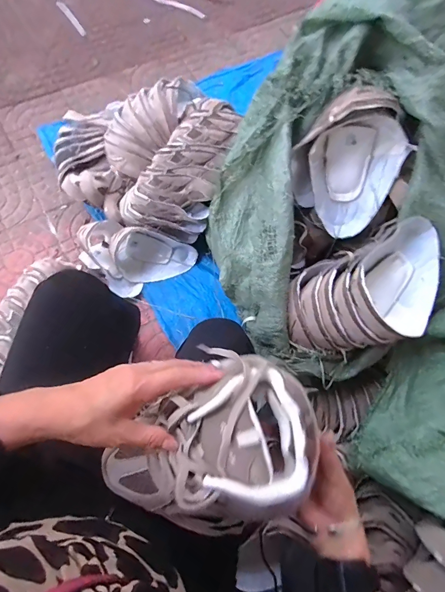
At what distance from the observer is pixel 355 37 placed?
0.54m

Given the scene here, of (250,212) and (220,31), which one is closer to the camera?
(250,212)

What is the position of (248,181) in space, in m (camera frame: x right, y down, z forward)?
(0.054, -0.239, 0.680)

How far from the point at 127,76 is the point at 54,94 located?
0.945ft

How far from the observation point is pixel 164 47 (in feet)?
4.71

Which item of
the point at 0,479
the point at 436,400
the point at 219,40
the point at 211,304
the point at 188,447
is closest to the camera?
the point at 188,447

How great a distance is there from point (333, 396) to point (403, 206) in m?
0.44

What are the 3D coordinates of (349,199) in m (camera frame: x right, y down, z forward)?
(0.264, -0.200, 0.671)

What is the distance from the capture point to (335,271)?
606mm

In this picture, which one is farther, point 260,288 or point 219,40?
point 219,40

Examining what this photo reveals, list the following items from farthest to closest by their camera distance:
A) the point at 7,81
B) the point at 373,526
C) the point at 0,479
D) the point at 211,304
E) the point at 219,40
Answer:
the point at 219,40 → the point at 7,81 → the point at 211,304 → the point at 373,526 → the point at 0,479

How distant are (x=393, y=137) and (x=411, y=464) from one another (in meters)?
0.58

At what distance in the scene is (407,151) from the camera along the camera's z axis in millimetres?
624

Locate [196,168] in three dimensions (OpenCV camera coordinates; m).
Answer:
(-0.068, -0.335, 0.864)

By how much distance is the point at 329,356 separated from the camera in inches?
25.55

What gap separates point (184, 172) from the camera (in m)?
0.86

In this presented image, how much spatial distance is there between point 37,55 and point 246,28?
885 mm

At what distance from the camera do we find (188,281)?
1.02 m

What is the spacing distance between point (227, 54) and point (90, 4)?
68.7cm

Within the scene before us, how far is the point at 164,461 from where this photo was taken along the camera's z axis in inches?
13.46

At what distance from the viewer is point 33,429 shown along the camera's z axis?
282 millimetres

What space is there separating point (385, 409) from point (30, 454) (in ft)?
2.17

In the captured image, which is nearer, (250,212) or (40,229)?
(250,212)
